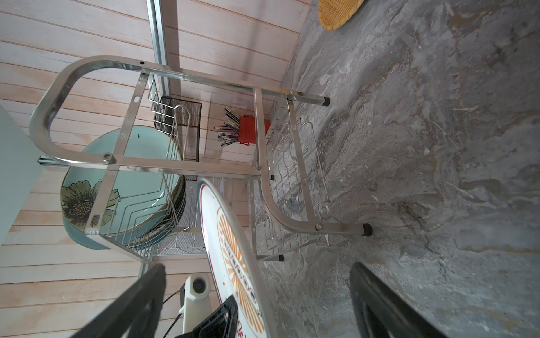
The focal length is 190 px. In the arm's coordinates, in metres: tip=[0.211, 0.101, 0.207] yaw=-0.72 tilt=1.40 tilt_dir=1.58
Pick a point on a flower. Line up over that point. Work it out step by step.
Flower: at (77, 195)
Spot straight below the gripper: (508, 261)
Gap right in the image ≈ -0.281 m
Gap up in the image ≈ 0.084 m
Image right, in the arm's axes = (cos(yaw), sin(yaw)) = (cos(-0.72), sin(-0.72)) = (0.752, -0.659)
Image up, in the arm's axes = (-sin(yaw), cos(yaw)) = (0.659, 0.752)
Move = gap right × image right + gap up × image up = -0.281 × (0.752, -0.659) + 0.084 × (0.659, 0.752) = (-0.156, 0.248) m
Target = tip + move = (0.211, 0.101) + (-0.156, 0.248) = (0.055, 0.349) m
Distance to move = √((-0.156)² + 0.248²) = 0.293 m
Lined up already (within 0.02 m)? 0.293 ≥ 0.02, so no
